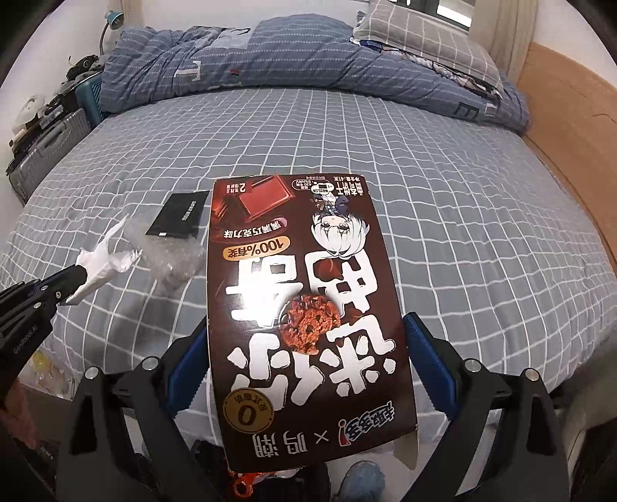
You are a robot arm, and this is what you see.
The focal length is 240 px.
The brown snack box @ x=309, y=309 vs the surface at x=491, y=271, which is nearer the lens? The brown snack box @ x=309, y=309
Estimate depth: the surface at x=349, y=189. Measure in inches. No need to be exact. 5 in
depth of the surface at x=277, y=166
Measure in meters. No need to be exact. 0.30 m
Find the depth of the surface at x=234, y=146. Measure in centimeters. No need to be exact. 32 cm
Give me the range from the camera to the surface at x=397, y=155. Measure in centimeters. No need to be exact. 34 cm
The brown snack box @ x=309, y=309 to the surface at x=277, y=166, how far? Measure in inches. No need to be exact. 10 in
